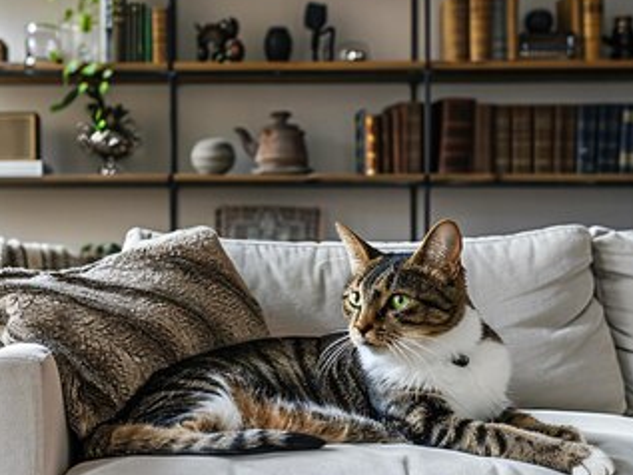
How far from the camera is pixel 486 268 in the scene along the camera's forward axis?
232cm

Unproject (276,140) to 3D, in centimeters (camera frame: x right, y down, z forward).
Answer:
(-16, -38, 402)

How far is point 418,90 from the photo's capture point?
4353 millimetres

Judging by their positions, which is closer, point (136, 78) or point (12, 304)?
point (12, 304)

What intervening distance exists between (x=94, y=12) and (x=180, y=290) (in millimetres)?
2327

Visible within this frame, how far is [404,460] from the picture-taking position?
1701 millimetres

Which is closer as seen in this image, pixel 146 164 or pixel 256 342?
pixel 256 342

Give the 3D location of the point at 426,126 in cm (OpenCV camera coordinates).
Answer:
(42, -43, 402)

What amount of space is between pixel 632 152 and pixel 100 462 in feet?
9.80

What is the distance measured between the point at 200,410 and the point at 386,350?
344 millimetres

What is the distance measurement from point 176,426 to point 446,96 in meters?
2.85

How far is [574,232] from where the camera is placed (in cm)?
239

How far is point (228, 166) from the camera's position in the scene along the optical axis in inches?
160

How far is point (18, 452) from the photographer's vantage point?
59.9 inches

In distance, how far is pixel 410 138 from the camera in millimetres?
4042

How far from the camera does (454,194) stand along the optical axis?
4.33 meters

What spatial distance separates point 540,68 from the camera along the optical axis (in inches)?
160

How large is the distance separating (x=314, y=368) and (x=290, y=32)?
8.55 feet

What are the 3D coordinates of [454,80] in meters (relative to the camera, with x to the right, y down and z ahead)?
(0.56, -0.64, 4.29)

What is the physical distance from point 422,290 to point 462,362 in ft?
0.51

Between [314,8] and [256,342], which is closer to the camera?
[256,342]
